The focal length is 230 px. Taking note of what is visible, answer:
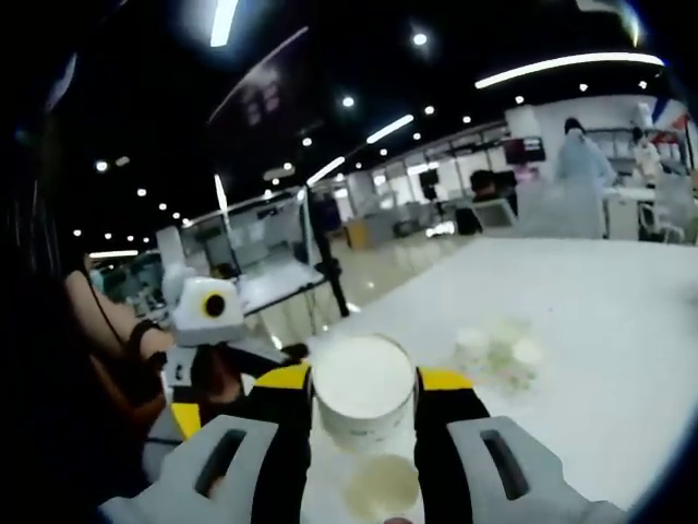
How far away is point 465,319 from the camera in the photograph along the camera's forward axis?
0.494 m

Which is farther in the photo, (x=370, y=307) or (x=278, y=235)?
(x=278, y=235)

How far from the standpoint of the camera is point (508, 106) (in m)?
3.272

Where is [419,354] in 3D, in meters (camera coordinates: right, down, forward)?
(0.115, 0.177, 0.429)

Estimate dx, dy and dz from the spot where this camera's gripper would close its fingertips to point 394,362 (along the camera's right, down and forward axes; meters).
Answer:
(0.004, -0.009, -0.025)

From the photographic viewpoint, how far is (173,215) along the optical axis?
14.063 feet

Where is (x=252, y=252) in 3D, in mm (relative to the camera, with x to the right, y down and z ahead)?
(-2753, -321, 5398)

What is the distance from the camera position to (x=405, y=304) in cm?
67.0

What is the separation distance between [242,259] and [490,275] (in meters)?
5.731

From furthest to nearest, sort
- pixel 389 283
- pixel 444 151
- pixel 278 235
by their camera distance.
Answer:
pixel 278 235 → pixel 444 151 → pixel 389 283

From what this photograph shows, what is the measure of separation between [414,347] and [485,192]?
188.9 centimetres

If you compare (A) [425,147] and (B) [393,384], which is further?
(A) [425,147]

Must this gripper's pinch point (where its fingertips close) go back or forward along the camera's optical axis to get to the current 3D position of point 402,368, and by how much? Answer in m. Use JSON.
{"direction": "back", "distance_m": 0.028}

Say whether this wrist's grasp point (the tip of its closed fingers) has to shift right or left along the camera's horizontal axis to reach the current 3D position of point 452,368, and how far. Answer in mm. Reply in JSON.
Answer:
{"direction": "right", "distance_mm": 149}

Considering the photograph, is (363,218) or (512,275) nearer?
(512,275)

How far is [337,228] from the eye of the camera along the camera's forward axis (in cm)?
561.8

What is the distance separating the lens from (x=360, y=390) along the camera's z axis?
95 mm

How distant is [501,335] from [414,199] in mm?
5437

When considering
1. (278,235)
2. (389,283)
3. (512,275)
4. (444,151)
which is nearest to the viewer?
(512,275)

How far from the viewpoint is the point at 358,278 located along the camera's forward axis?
384.8 cm

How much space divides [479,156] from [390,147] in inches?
86.16

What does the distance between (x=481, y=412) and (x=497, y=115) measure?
583.7 centimetres

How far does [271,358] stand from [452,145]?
5947mm

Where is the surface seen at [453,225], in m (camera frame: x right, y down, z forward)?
(2.034, -0.888, 4.815)

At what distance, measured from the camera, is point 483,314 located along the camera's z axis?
0.482 metres

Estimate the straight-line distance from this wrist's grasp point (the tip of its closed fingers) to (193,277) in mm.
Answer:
184

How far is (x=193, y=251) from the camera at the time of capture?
4561 millimetres
